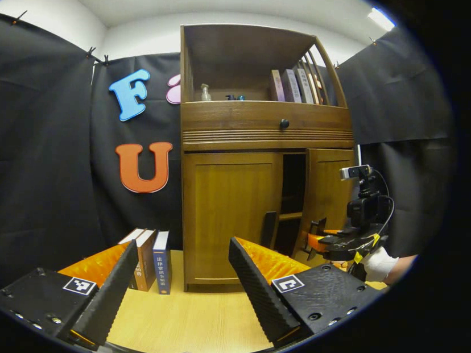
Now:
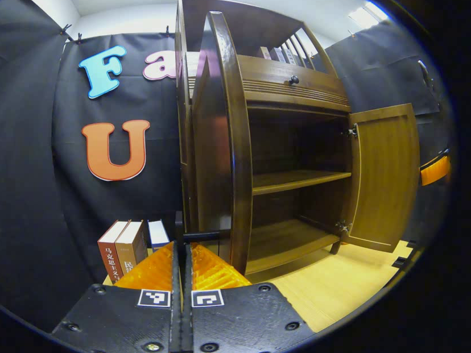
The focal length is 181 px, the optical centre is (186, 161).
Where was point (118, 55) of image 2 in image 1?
[142, 79]
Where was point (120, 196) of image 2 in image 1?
[146, 205]
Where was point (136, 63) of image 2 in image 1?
[160, 86]
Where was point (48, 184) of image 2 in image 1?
[87, 193]
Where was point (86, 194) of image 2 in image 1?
[118, 202]
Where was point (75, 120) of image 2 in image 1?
[109, 139]
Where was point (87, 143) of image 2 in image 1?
[120, 161]
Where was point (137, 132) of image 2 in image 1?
[162, 153]
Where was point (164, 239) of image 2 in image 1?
[163, 246]
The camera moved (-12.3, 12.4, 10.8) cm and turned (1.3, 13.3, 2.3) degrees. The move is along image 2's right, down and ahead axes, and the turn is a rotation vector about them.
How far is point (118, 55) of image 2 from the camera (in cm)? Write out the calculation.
Same point in image 1: (142, 79)
Lens distortion: too large to triangulate
Depth ≈ 74.8 cm
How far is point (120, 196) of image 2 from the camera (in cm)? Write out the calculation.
Same point in image 1: (146, 205)
Lens distortion: too large to triangulate
Depth ≈ 76.2 cm
